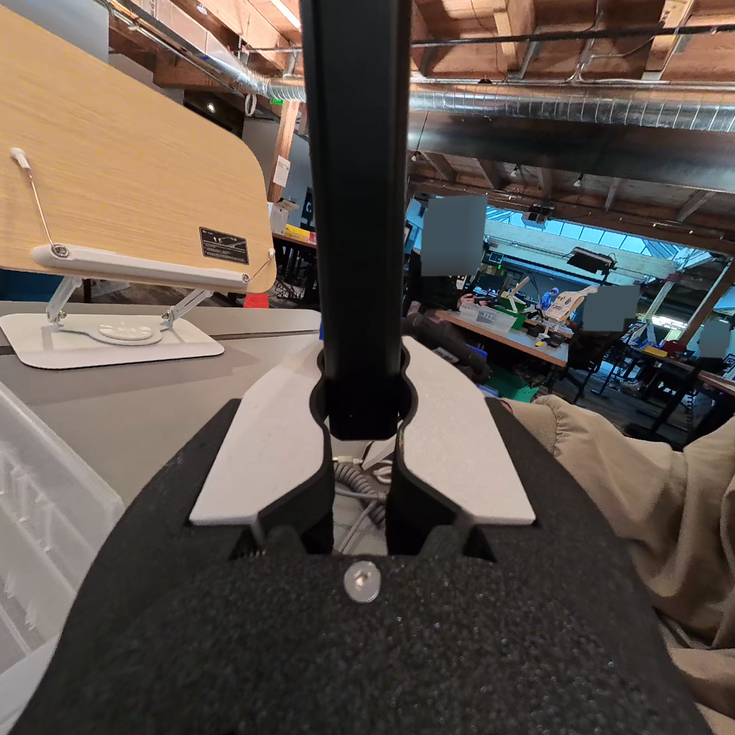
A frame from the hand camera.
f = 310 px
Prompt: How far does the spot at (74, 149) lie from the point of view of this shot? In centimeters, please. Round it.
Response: Somewhere near 31 cm.

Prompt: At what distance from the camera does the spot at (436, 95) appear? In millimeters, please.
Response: Somewhere near 3574 mm.

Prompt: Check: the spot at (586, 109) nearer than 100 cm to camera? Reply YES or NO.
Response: NO

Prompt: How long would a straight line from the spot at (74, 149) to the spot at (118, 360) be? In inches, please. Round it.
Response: Roughly 9 in.

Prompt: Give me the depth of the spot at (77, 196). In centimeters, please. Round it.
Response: Around 31 cm.

